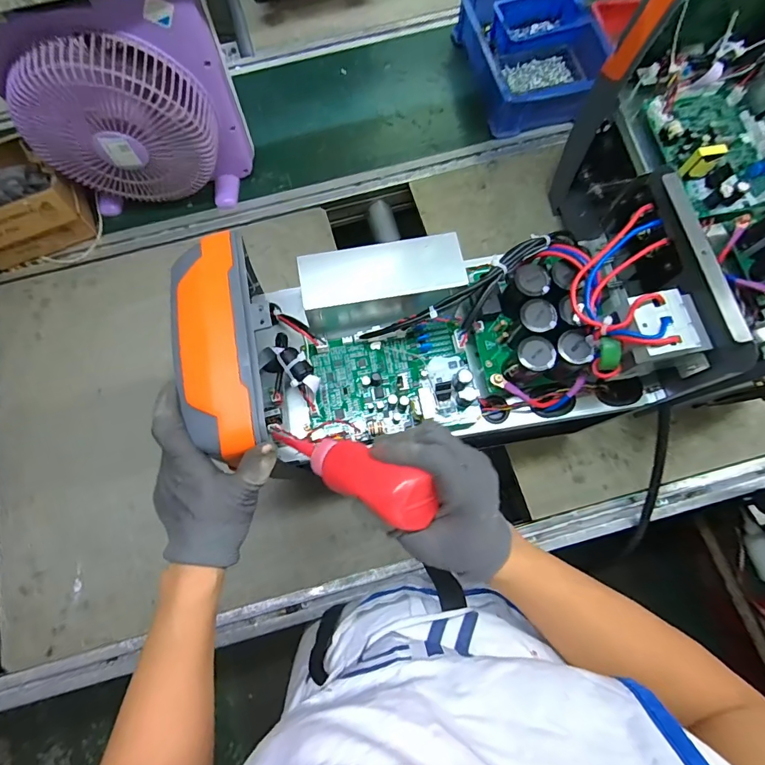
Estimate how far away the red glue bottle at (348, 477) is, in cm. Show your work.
Opposite edges: (271, 435), (438, 510)
Actual size ≈ 13.6 cm
Apparent size = √((438 − 271)² + (510 − 435)²) = 183 px
Focal length ≈ 430 px
Distance = focal length × actual size / apparent size = 430 × 13.6 / 183 = 32.0 cm
